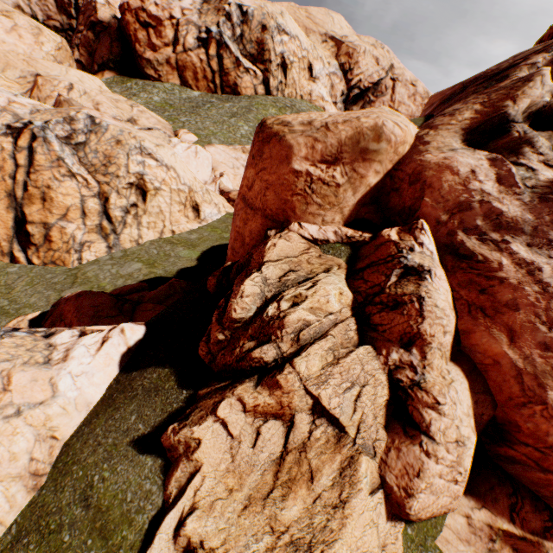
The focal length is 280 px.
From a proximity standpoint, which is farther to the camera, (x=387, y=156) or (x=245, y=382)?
(x=387, y=156)

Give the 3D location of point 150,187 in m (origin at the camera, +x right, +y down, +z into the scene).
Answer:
(-8.38, -5.96, 18.44)

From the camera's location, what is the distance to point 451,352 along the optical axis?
5574mm

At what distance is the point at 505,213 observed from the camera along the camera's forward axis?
5559 millimetres

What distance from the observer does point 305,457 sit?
4805 mm

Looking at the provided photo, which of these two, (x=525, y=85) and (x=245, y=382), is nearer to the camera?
(x=245, y=382)

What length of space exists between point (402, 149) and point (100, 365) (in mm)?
8911

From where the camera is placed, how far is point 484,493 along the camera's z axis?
196 inches

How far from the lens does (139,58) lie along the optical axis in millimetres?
47562

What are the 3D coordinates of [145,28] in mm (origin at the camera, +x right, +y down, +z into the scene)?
(-21882, -41525, 46219)

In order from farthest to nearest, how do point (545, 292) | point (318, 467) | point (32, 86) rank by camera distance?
point (32, 86), point (545, 292), point (318, 467)

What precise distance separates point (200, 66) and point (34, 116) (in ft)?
134

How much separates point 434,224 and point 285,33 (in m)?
61.3

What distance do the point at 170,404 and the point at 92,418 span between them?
1.79 m

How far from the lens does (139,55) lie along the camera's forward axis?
47.4 meters

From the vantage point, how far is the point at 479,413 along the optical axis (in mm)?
5152

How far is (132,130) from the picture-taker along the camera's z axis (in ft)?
62.2

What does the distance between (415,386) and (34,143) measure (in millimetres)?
21256

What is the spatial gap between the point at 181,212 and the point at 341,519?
20.0 meters

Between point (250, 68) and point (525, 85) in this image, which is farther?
point (250, 68)

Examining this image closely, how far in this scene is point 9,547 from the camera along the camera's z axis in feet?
14.2

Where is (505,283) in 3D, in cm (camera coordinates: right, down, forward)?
(435, 14, 526)

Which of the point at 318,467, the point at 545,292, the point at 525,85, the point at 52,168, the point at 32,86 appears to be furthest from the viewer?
the point at 32,86
